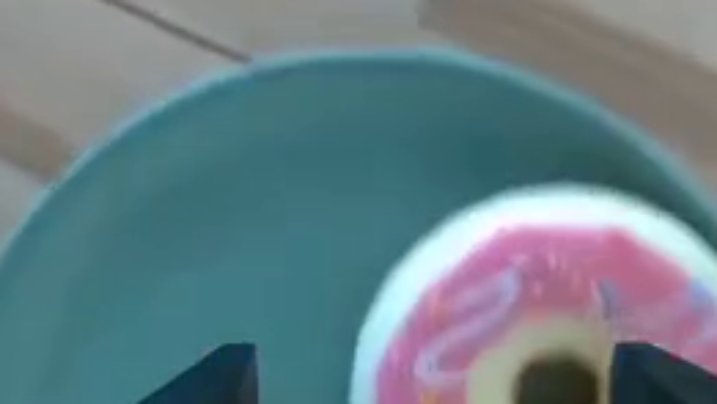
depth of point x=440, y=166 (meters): 0.191
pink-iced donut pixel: x=559, y=402
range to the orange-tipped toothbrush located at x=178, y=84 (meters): not in view
